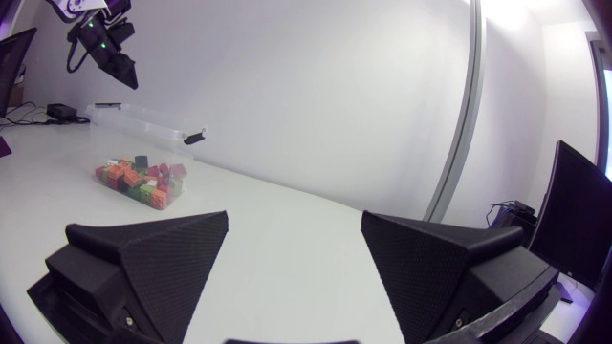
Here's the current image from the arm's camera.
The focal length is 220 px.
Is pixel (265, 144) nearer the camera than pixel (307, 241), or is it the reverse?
pixel (307, 241)

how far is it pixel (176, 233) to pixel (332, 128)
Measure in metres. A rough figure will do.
0.75

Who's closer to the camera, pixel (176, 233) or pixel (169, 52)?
pixel (176, 233)

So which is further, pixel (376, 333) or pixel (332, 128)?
pixel (332, 128)

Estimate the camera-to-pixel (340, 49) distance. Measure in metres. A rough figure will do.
0.72

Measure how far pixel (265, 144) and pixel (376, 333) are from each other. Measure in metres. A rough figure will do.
0.68

